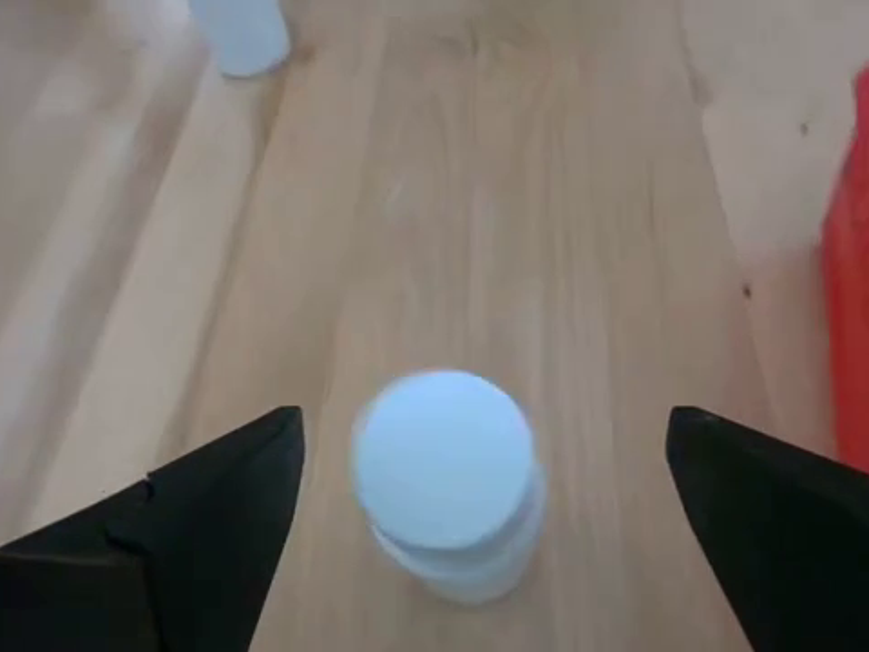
Which side of the fingers is the bottle on, and how far over? Roughly 7 mm left.
How far back from the lens is the bottle? Looks like 112 mm.
